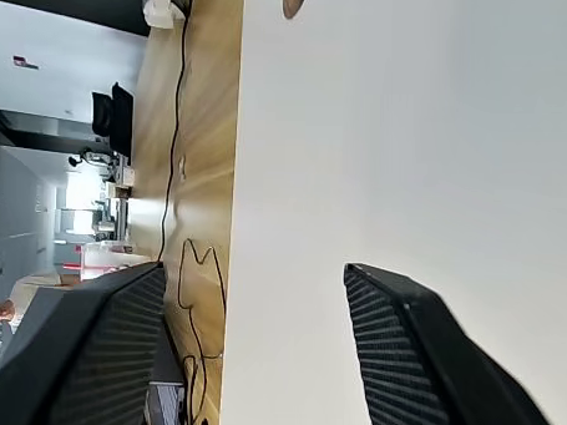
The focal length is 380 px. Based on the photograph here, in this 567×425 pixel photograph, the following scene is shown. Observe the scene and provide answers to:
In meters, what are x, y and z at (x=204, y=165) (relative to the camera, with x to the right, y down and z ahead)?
(-0.110, -0.065, 0.530)

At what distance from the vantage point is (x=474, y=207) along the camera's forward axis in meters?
0.144

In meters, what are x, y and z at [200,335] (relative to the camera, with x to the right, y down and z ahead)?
(-0.112, 0.165, 0.483)

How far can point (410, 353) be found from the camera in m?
0.062

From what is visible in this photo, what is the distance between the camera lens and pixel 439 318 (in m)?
0.066

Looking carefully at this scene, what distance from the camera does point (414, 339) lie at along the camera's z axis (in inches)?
2.46

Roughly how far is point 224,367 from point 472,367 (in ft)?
1.160

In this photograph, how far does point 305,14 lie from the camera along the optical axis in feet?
0.956

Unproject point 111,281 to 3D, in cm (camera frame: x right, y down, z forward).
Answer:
(-3.7, 1.5, 7.8)

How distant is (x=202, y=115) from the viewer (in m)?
0.563

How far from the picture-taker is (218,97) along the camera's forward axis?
0.489m

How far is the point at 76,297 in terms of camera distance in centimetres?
6.8

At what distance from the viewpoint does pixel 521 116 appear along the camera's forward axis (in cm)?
13.3
